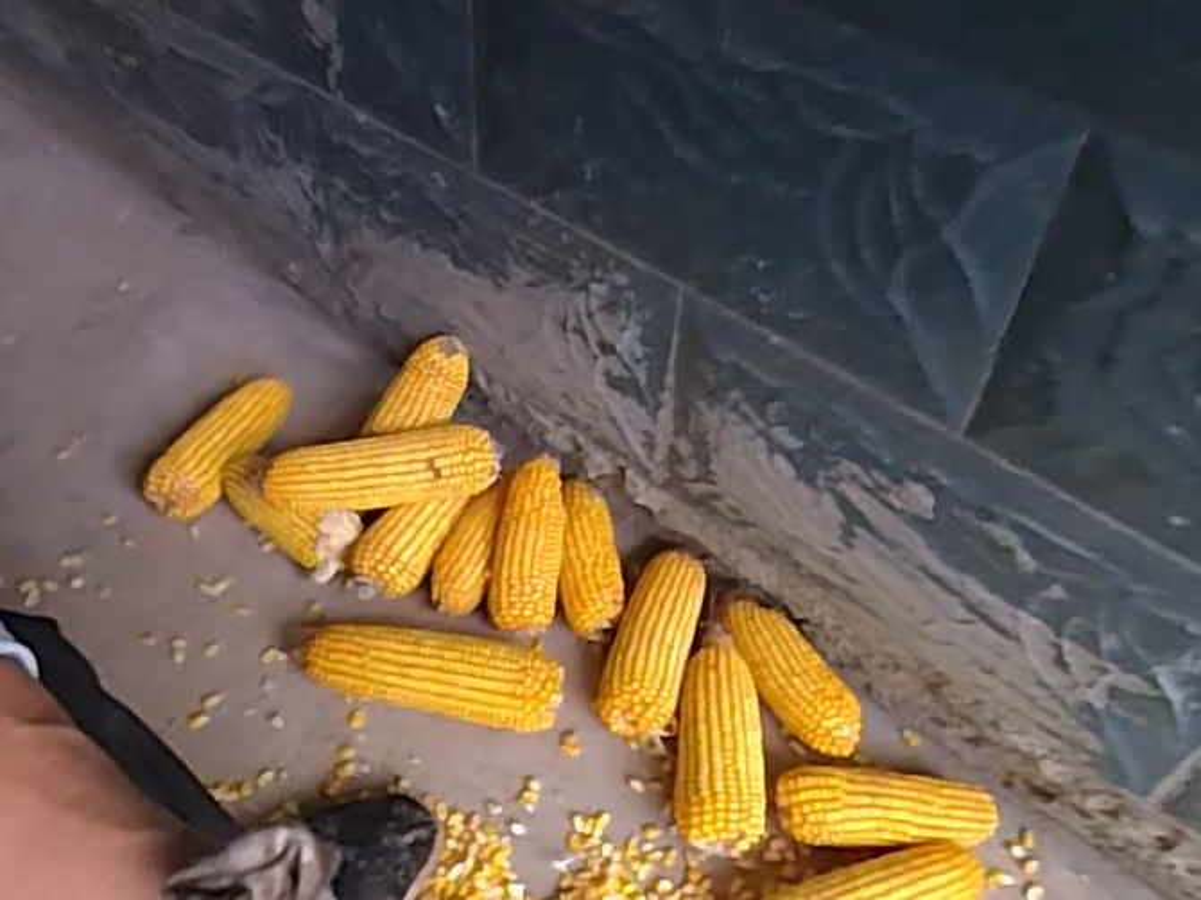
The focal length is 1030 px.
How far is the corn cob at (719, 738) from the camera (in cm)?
76.8
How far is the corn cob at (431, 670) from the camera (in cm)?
79.2
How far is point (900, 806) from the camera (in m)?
0.710
